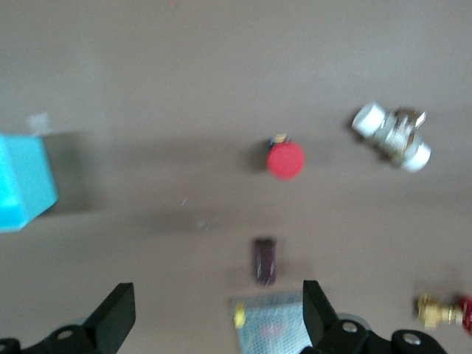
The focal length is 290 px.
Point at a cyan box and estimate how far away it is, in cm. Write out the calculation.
Location: (28, 192)
Edges: (28, 136), (28, 222)
Size in the image = 222 - 136 = 86 px
Real size ~ 10.6 cm
Depth = focal length * real size / size in the image = 290 * 10.6 / 86 = 35.7 cm
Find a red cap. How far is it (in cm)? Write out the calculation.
Location: (285, 158)
Edges: (267, 160), (304, 160)
Size in the image = 304 - 267 = 37 px
Real size ~ 4.0 cm
Depth = focal length * real size / size in the image = 290 * 4.0 / 37 = 31.4 cm
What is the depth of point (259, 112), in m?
0.370
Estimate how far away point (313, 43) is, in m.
0.350
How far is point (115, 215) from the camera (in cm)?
40.4
